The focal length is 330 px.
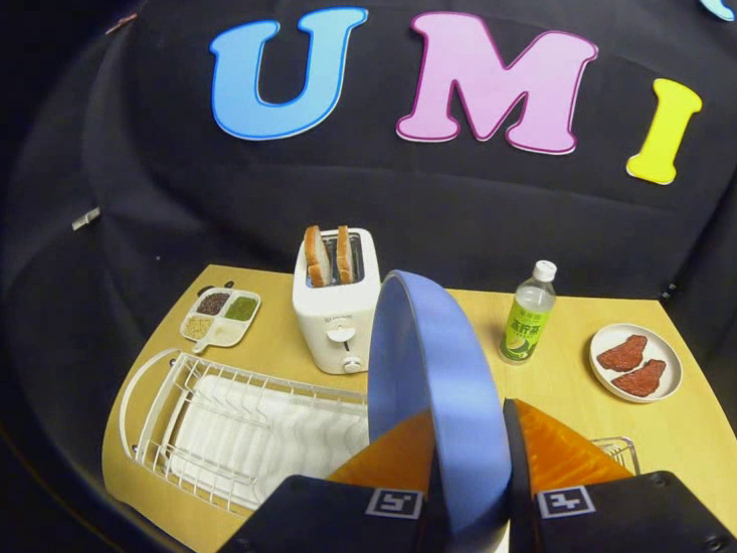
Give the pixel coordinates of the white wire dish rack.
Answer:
[233,431]

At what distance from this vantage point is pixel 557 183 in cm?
55.0

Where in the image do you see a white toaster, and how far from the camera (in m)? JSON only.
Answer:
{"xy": [337, 306], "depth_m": 0.420}

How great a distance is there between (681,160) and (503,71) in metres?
0.481

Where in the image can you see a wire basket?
(620, 449)

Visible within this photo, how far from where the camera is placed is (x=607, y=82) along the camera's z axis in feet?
1.274

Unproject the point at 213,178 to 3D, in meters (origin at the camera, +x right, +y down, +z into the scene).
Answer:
(-0.367, -0.235, 0.649)

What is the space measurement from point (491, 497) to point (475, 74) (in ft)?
2.014

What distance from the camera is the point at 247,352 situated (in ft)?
1.805

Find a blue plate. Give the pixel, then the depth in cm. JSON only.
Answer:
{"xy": [434, 381], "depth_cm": 9.8}

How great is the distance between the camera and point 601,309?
0.568 metres

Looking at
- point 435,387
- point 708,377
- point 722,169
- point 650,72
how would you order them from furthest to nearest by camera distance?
point 708,377
point 722,169
point 650,72
point 435,387

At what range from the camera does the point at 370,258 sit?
0.496 metres

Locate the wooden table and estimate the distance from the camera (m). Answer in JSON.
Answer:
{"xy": [696, 441], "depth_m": 0.264}

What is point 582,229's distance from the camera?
1.996 feet

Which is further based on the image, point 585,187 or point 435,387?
point 585,187

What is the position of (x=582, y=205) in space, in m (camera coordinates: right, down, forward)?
(0.439, -0.178, 0.571)

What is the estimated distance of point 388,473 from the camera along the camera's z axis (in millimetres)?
84

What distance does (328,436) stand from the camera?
408mm

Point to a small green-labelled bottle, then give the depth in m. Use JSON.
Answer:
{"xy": [528, 316], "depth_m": 0.418}

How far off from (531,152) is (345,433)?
626 millimetres

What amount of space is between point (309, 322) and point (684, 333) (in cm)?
105.6

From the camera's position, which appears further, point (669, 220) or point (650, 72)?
point (669, 220)
